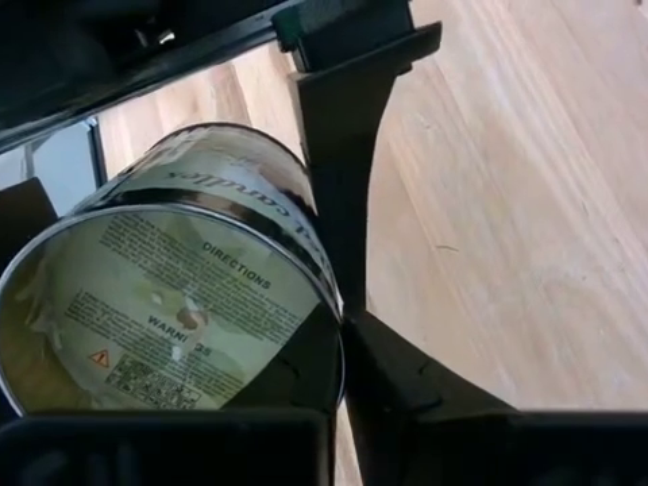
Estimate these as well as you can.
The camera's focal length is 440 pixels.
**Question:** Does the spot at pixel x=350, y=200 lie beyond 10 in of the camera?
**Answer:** no

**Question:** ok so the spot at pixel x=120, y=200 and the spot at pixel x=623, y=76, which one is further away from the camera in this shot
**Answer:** the spot at pixel x=623, y=76

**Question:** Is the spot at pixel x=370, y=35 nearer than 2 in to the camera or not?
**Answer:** no

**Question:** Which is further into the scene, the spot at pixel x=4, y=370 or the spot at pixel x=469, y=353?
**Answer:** the spot at pixel x=469, y=353

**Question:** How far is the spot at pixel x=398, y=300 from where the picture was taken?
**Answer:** 10.9 in

